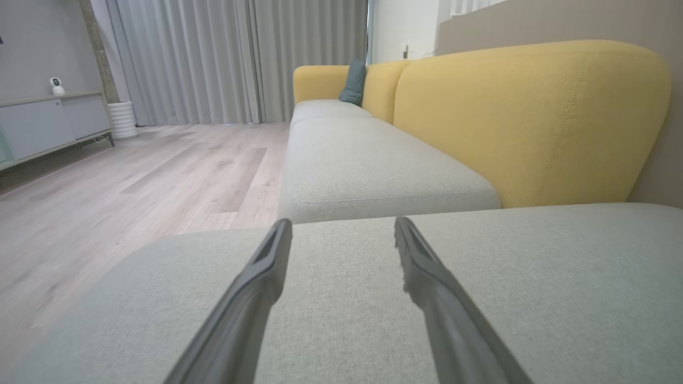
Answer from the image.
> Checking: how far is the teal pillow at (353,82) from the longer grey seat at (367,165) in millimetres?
1827
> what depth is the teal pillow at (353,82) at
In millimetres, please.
2270
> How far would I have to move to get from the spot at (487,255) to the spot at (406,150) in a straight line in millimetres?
568
